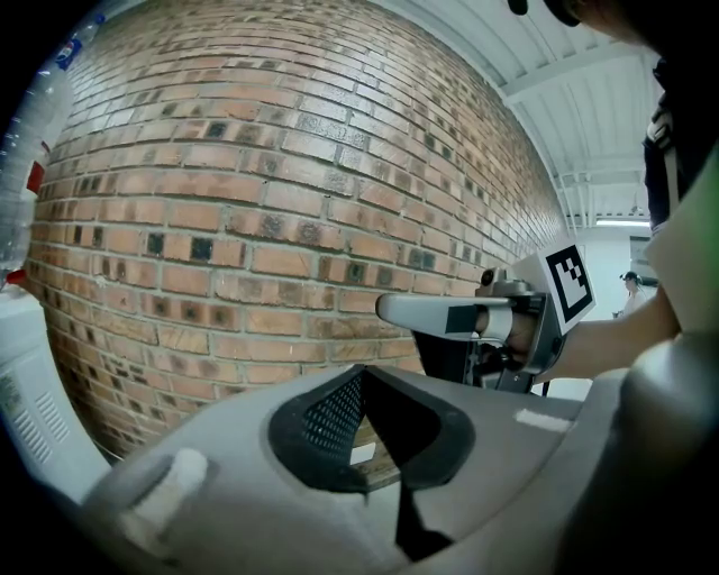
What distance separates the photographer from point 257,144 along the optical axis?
9.55 inches

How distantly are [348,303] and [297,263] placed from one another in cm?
13.5

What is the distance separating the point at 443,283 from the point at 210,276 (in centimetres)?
55.5

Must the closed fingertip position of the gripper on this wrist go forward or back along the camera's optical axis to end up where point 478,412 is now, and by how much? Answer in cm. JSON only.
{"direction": "back", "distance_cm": 6.2}

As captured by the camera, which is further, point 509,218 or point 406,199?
point 509,218

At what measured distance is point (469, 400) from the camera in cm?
5.7

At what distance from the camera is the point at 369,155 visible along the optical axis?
33.2 cm

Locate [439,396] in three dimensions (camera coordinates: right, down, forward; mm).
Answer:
(36, 52, 65)

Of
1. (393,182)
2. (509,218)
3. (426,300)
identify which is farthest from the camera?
(509,218)

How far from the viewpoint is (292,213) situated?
0.293 metres

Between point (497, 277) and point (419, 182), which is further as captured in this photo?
point (419, 182)

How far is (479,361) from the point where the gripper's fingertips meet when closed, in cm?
11.1

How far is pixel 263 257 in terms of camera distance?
0.929ft

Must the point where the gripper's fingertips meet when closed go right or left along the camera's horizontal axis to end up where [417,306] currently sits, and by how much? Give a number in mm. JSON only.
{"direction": "right", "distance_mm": 33}

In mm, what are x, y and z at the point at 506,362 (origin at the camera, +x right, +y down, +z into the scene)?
(123, 67, 112)

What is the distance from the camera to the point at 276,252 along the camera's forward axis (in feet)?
0.956

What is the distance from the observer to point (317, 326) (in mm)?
339

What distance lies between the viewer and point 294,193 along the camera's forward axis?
0.946 ft

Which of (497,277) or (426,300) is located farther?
(497,277)

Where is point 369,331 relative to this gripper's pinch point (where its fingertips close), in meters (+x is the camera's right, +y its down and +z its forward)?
(0.010, 0.059, 0.279)

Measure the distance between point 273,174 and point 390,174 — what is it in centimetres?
25.6

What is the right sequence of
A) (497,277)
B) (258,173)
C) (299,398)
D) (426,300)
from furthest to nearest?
(258,173), (497,277), (426,300), (299,398)

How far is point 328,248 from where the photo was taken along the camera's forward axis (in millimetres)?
329

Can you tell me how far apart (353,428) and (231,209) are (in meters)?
0.357

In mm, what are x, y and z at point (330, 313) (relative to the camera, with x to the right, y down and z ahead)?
(-64, 62, 347)

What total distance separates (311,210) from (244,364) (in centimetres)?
33.7

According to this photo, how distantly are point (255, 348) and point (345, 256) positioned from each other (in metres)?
0.261
